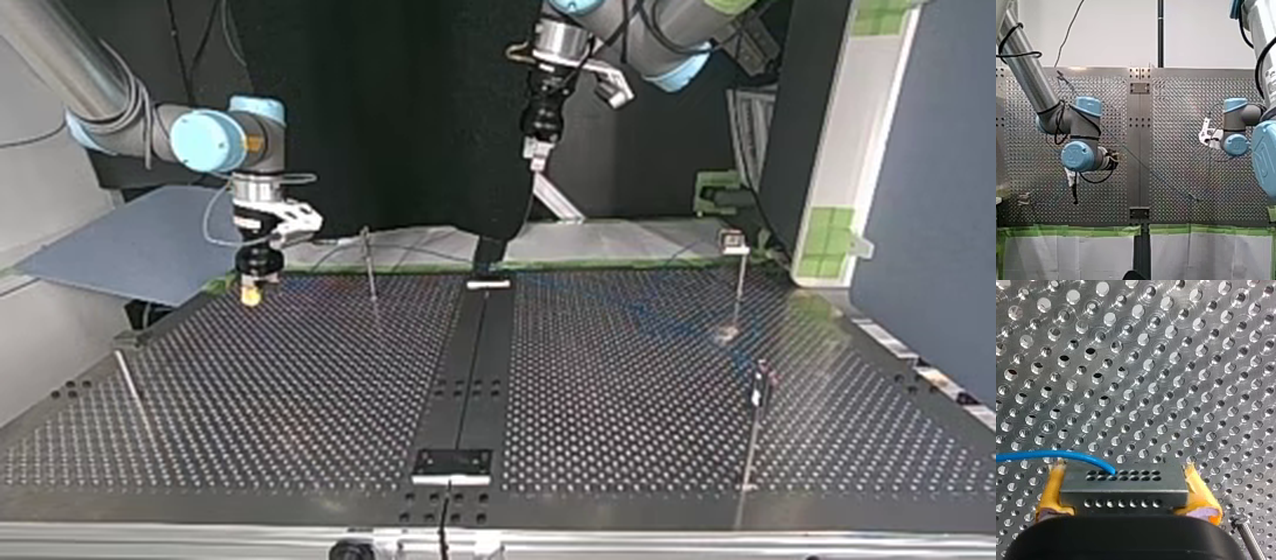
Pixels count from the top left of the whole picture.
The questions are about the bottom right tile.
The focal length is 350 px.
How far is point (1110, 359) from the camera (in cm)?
25.9
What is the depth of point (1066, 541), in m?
0.08
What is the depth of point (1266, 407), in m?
0.29
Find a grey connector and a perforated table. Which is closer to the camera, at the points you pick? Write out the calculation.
Grey connector: pixel (1124, 492), depth ≈ 11.1 cm
Perforated table: pixel (1218, 368), depth ≈ 27.0 cm
Compare the depths: 11.1 < 27.0
Answer: grey connector
